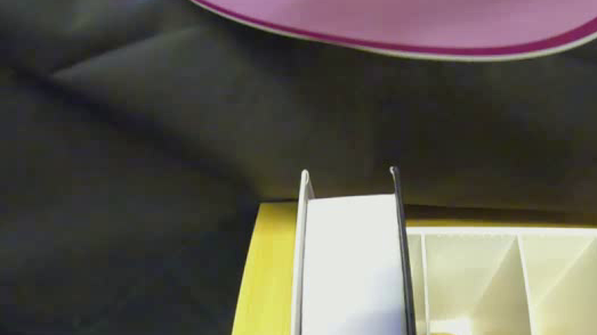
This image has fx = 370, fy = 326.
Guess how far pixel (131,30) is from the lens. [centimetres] 22.3 cm
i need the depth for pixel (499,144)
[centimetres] 28.2 cm
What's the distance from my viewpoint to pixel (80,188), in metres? 0.313 m
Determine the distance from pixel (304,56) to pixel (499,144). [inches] 7.2 in
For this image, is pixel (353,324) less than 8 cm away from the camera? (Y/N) N
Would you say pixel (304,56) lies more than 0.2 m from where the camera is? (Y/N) Y
